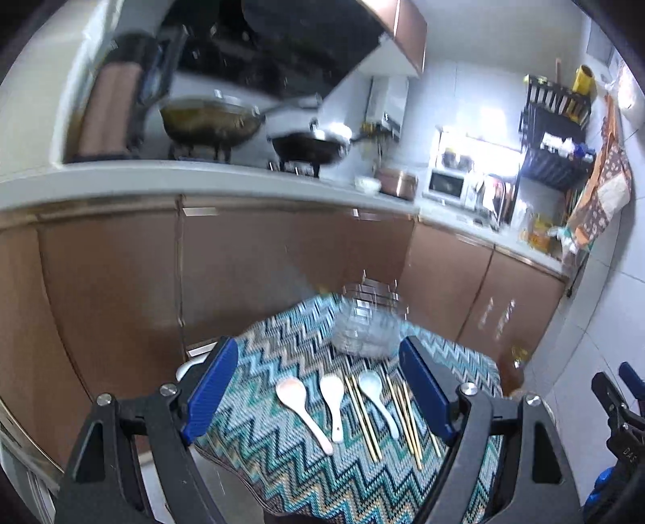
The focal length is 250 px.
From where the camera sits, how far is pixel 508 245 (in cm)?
93.6

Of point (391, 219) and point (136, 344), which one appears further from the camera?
point (391, 219)

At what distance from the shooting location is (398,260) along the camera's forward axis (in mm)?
1244

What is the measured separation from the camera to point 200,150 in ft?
1.981

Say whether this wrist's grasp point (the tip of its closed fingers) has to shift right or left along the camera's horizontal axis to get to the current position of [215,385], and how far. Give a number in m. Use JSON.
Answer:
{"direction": "left", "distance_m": 0.046}

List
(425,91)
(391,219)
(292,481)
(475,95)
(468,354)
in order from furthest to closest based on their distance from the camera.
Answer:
1. (425,91)
2. (475,95)
3. (391,219)
4. (468,354)
5. (292,481)

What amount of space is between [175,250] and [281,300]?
331 millimetres

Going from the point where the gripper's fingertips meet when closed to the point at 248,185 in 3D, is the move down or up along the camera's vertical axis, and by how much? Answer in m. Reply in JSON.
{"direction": "up", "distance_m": 0.199}

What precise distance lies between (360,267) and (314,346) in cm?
47.4

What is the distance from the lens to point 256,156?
3.373 ft

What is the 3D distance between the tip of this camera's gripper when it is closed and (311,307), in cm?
57.2

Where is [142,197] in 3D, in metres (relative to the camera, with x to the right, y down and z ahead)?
(-0.275, -0.114, 0.299)

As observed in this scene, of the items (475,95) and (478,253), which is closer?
(478,253)

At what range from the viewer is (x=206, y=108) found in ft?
1.513

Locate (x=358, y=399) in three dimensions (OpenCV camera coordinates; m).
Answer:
(0.072, 0.233, 0.402)

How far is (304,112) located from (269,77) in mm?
347

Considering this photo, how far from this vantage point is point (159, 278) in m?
0.372

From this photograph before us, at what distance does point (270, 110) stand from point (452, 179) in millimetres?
1517

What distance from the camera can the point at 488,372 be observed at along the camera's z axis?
1.678 ft

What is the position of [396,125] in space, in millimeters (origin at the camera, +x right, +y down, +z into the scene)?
(573, -1080, 1539)

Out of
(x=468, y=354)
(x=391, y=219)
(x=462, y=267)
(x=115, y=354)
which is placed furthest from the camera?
(x=462, y=267)

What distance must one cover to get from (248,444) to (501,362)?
129.9 cm

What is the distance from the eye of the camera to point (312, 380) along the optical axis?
1.422 feet

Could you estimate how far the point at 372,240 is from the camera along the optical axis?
927mm

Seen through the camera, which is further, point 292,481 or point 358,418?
point 358,418

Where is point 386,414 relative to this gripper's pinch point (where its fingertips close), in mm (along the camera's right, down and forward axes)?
(117, 212, 232)

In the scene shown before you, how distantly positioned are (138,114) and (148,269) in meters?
0.272
